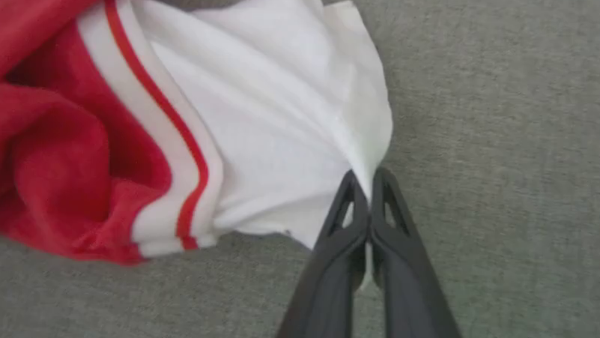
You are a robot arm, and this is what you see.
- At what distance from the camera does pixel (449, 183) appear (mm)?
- Approximately 137 mm
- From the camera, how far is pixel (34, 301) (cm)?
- Approximately 15.2 cm
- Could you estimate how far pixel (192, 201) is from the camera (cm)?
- Approximately 12.9 cm
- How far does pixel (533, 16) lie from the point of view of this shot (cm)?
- Approximately 14.8 cm
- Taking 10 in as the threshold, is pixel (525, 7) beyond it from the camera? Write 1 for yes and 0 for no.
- 0
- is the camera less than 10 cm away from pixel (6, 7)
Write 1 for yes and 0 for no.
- 0
